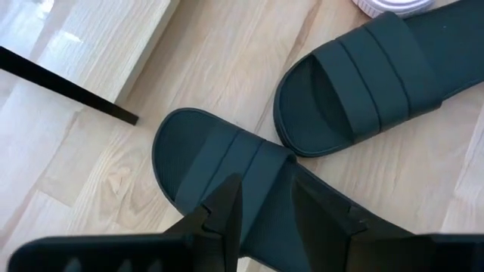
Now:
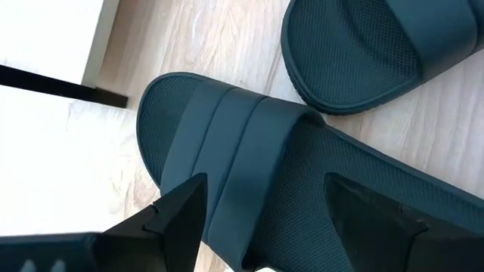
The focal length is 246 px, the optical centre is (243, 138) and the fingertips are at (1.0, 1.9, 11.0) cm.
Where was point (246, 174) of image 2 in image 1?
[249, 194]
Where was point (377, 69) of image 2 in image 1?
[329, 132]
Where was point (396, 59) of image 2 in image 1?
[340, 129]
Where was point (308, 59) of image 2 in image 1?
[290, 118]
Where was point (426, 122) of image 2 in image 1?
[353, 169]
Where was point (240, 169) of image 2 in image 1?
[245, 190]
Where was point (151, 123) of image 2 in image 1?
[167, 146]
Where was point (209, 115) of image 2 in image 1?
[224, 149]
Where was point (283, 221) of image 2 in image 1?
[267, 231]
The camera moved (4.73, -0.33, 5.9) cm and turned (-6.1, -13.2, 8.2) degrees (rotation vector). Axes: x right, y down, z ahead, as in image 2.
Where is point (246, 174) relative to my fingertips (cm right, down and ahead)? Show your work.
Match in image 1: (249, 194)
Lens distortion: small
With the camera's turn undone = (249, 194) rotated by (6.1, 13.2, -8.2) degrees = (313, 163)
Shift in x = 313 − 246 = 67 px
Pixels from centre = 313 − 243 = 70 px
Depth = (focal length × move right − pixels from centre × move ahead) ÷ shift = (246 × 4.73 − 70 × 5.9) ÷ 67 = (1163.58 − 413) ÷ 67 = 750.58 ÷ 67 = 11.2 cm
Right of the camera = (x − centre x) × depth ÷ focal length = (246 − 243) × 11.2 ÷ 246 = 0.1 cm
Down from the camera = (y − centre y) × depth ÷ focal length = (174 − 138) × 11.2 ÷ 246 = 1.6 cm
Offset = (right, down, depth) − fingertips = (0.1, 1.6, 11.2) − (1.0, 1.9, 11.0) = (-0.9, -0.3, 0.2) cm
Would the fingertips close on that exact spot? yes
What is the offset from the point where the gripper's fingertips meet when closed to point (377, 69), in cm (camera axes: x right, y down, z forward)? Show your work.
Match in image 1: (329, 132)
Lens distortion: small, but the point shifts too little to triangulate reliably
Estimated depth ≈ 12.9 cm
Right of the camera = (x − centre x) × depth ÷ focal length = (377 − 243) × 12.9 ÷ 246 = 7.0 cm
Down from the camera = (y − centre y) × depth ÷ focal length = (69 − 138) × 12.9 ÷ 246 = -3.6 cm
Offset = (right, down, depth) − fingertips = (7.0, -3.6, 12.9) − (1.0, 1.9, 11.0) = (6.0, -5.5, 1.9) cm
Would the fingertips close on that exact spot? no
